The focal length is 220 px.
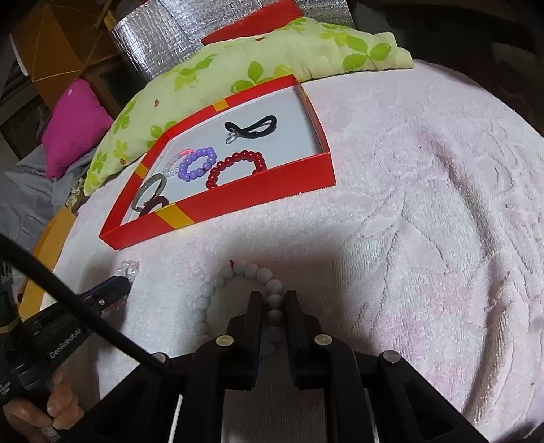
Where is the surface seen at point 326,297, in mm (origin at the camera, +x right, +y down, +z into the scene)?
(30, 41, 114)

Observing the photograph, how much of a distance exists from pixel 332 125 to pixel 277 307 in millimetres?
200

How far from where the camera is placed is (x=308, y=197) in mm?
165

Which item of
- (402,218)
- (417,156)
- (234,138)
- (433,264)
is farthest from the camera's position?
(234,138)

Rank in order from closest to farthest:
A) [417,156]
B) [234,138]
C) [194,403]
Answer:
1. [194,403]
2. [417,156]
3. [234,138]

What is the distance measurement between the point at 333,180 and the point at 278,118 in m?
0.154

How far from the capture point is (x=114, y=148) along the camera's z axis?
0.440 m

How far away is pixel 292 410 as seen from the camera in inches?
3.21

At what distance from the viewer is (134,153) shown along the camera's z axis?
44.9cm

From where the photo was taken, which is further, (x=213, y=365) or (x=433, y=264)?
(x=433, y=264)

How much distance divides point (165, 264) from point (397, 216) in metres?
0.188

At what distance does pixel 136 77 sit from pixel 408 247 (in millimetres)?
1257

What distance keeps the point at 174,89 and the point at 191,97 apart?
5.4cm

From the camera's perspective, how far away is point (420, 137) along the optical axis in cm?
17.3

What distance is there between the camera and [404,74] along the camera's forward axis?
295 mm

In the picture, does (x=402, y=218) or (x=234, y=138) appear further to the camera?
(x=234, y=138)

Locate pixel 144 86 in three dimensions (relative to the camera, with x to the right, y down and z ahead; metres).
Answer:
(-0.639, -0.701, 0.835)

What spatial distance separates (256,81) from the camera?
362 mm

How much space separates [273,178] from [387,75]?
0.357 meters

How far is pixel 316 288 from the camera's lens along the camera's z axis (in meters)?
0.120

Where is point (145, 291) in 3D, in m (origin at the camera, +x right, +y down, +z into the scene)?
(-0.114, 0.061, 0.168)

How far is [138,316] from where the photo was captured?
153mm

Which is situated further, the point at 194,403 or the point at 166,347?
the point at 166,347
